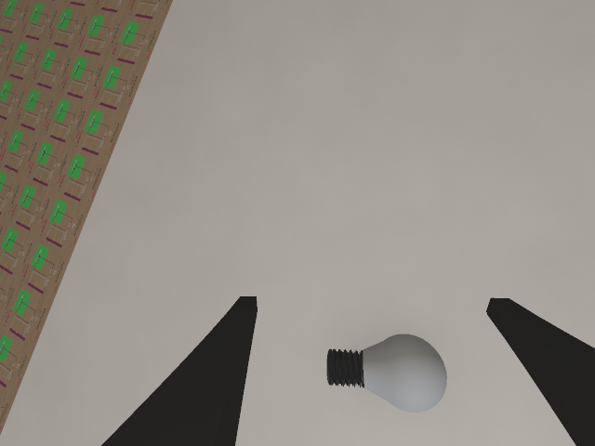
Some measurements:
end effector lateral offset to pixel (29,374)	Left by 23 cm
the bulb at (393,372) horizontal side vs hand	Right
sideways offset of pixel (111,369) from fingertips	Left by 16 cm
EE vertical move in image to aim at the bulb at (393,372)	Down
